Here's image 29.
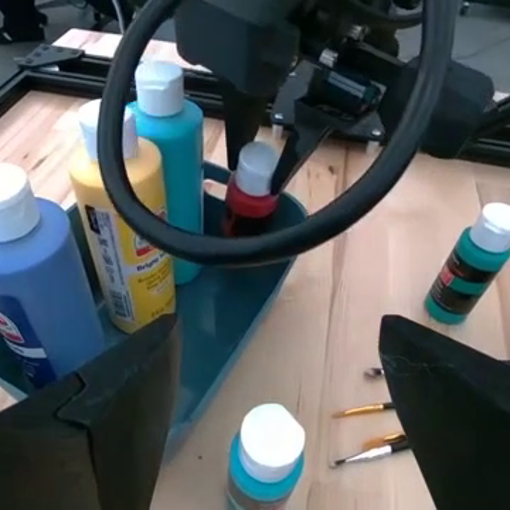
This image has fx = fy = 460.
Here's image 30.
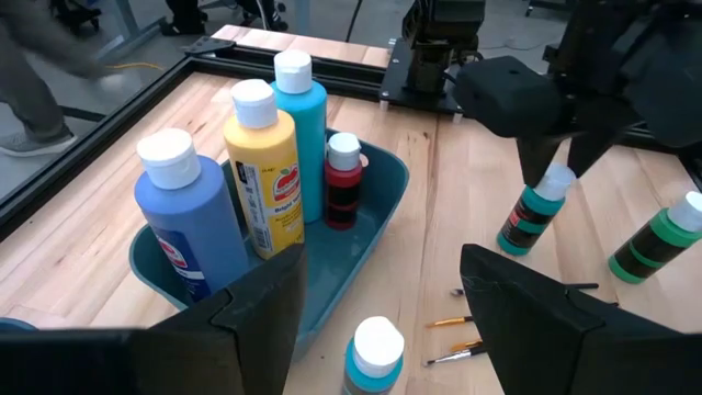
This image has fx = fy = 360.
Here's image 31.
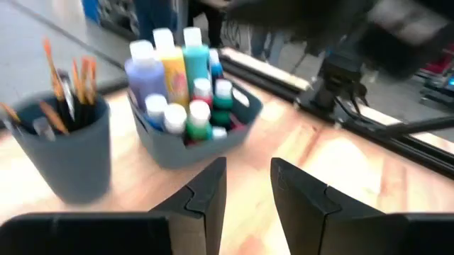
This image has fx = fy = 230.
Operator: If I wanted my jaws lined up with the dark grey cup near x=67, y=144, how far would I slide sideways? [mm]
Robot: Left by 163 mm
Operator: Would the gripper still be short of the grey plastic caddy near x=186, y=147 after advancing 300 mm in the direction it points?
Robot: No
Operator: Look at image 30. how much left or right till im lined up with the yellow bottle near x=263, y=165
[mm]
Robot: Left by 72 mm
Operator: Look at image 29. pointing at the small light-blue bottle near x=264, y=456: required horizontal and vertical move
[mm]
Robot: Left by 1 mm, then down by 84 mm
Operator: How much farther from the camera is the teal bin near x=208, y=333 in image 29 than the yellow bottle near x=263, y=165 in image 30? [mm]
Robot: 95 mm
